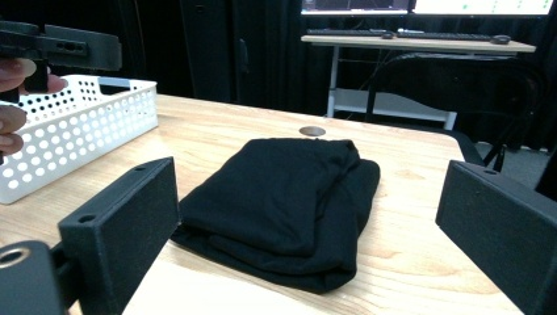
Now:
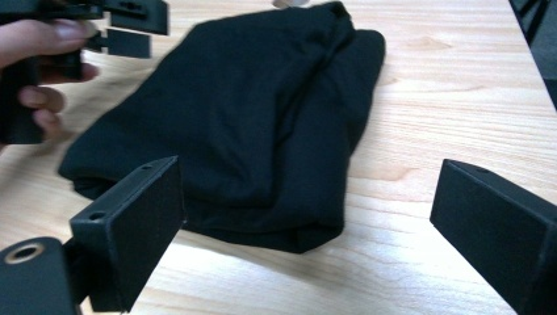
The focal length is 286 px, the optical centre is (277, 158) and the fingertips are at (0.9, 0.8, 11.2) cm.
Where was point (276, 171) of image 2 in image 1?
[315, 235]
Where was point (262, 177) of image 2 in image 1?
[308, 237]
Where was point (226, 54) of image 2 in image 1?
[275, 163]
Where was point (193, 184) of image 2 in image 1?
[262, 238]
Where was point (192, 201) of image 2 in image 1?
[257, 250]
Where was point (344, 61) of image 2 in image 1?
[353, 177]
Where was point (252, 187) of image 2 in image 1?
[301, 243]
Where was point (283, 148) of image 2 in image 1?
[318, 224]
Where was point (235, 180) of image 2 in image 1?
[288, 238]
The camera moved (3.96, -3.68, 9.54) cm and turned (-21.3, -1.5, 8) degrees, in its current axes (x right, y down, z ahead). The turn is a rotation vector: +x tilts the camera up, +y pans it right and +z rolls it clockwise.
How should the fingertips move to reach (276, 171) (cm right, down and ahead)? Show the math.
In image 1: (315, 235)
Lens distortion: small
With the camera's turn undone = (315, 235) rotated by (21.3, 1.5, -8) degrees = (324, 121)
Parallax in y = 121 - 171 = -50 px
Pixels from centre = 121 - 158 = -37 px
Depth = (focal length * move down - pixels from centre * move ahead) / parallax = (286 * (-3.68) - (-37) * 9.54) / (-50) = (-1052.48 - (-352.98)) / (-50) = -699.5 / (-50) = 14.0 cm
Right of the camera = (x - centre x) * depth / focal length = (276 - 277) * 14.0 / 286 = 0.0 cm
Down from the camera = (y - centre y) * depth / focal length = (171 - 158) * 14.0 / 286 = 0.6 cm
From the fingertips = (right, down, depth) - fingertips = (0.0, 0.6, 14.0) - (0.9, 0.8, 11.2) = (-0.9, -0.2, 2.8) cm
Is that point where the fingertips would close? no
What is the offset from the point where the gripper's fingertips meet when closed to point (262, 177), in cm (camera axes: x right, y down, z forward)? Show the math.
In image 1: (308, 237)
Lens distortion: small
With the camera's turn undone = (308, 237) rotated by (21.3, 1.5, -8) degrees = (318, 124)
Parallax in x = 318 - 262 = 56 px
Pixels from centre = 318 - 277 = 41 px
Depth = (focal length * move right - pixels from centre * move ahead) / parallax = (286 * 3.96 - 41 * 9.54) / 56 = (1132.56 - 391.14) / 56 = 741.42 / 56 = 13.2 cm
Right of the camera = (x - centre x) * depth / focal length = (262 - 277) * 13.2 / 286 = -0.7 cm
Down from the camera = (y - centre y) * depth / focal length = (177 - 158) * 13.2 / 286 = 0.9 cm
From the fingertips = (right, down, depth) - fingertips = (-0.7, 0.9, 13.2) - (0.9, 0.8, 11.2) = (-1.6, 0.1, 2.0) cm
Is that point where the fingertips would close? no
